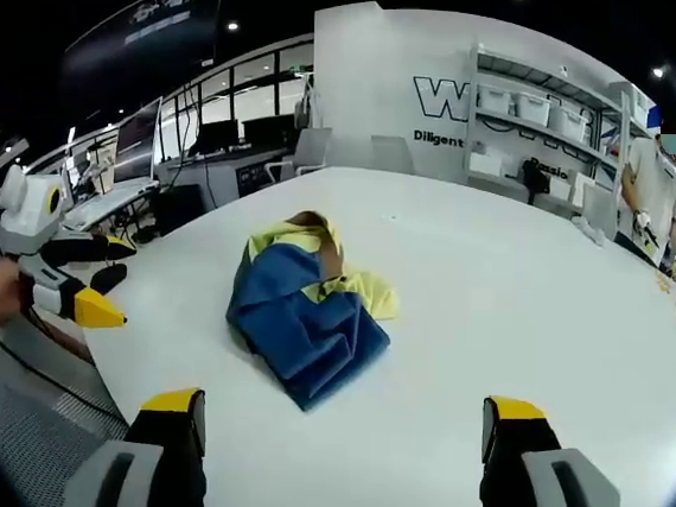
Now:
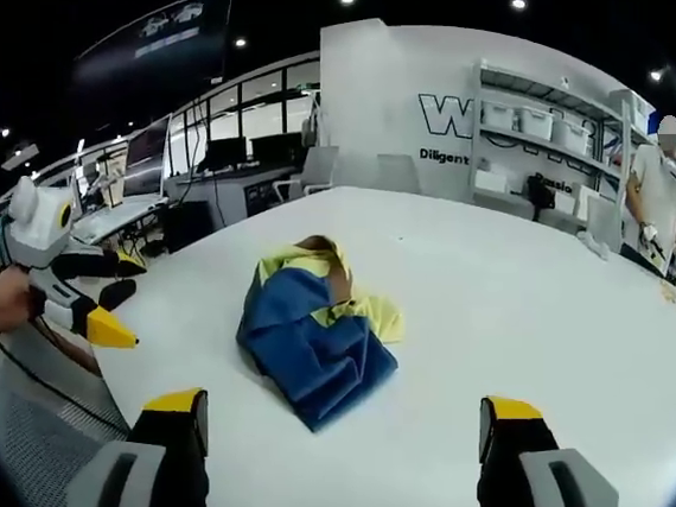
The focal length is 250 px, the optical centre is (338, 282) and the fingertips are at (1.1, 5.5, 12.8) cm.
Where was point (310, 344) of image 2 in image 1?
[300, 320]
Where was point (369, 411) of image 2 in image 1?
[361, 389]
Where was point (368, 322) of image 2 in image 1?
[359, 298]
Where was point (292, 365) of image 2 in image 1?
[282, 341]
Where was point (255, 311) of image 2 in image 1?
[245, 288]
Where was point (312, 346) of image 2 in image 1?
[302, 321]
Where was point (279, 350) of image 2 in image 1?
[269, 327]
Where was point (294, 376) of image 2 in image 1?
[285, 354]
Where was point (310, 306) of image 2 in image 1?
[300, 282]
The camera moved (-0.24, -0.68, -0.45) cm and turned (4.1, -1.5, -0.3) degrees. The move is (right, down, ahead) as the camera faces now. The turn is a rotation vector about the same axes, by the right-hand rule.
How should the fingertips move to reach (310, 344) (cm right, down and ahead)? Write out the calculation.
Match in image 1: (300, 320)
Lens distortion: small
With the camera's turn undone = (300, 320) rotated by (-4.1, 1.5, 0.3) degrees = (306, 338)
Shift in y = 338 - 344 = -6 px, too small to triangulate
Estimated depth: about 23.5 cm
Right of the camera: about -2.8 cm
Down from the camera: about 6.0 cm
Offset = (right, down, depth) - fingertips = (-2.8, 6.0, 23.5) - (1.1, 5.5, 12.8) = (-3.9, 0.5, 10.7) cm
Would closing now pinch that exact spot? no
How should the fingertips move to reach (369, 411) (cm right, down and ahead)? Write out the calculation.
Match in image 1: (361, 389)
Lens distortion: too large to triangulate
Estimated depth: about 20.7 cm
Right of the camera: about 2.8 cm
Down from the camera: about 11.8 cm
Offset = (right, down, depth) - fingertips = (2.8, 11.8, 20.7) - (1.1, 5.5, 12.8) = (1.7, 6.3, 7.9) cm
Would closing now pinch that exact spot? no
